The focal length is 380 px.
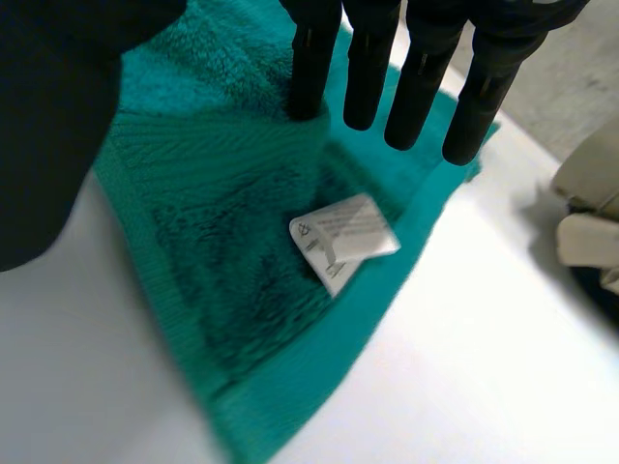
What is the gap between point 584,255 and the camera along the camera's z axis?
221 mm

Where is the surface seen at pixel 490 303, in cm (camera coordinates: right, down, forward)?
(9.5, 3.8, 19.5)

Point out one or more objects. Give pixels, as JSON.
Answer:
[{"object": "towel", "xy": [221, 271]}, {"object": "white care label", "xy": [344, 238]}]

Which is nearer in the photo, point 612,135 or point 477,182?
point 612,135

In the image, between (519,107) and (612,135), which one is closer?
(612,135)

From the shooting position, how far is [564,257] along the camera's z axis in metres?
0.229

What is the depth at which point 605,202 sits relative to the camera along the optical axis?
0.248 metres

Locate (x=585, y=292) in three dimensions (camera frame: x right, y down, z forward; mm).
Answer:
(187, 43, 252)

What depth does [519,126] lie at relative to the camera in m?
0.630

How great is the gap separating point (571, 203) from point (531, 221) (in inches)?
1.18

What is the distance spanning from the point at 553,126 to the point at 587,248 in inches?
19.23

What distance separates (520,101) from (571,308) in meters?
0.501

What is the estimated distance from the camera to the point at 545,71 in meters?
0.585

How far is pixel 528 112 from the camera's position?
0.617 meters

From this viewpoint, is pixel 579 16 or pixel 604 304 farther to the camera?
pixel 579 16

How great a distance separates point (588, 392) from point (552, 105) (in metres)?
0.558

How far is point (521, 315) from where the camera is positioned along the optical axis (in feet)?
0.658

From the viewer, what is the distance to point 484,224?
0.252 m
